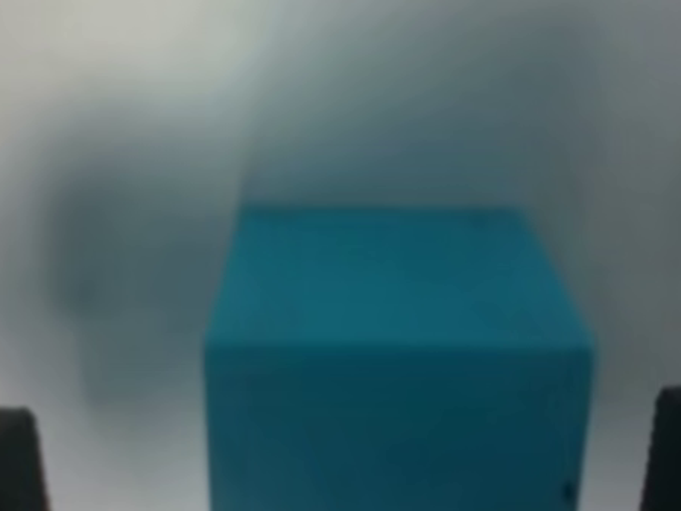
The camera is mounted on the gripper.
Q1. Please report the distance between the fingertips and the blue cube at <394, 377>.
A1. That's about 2.9 centimetres.

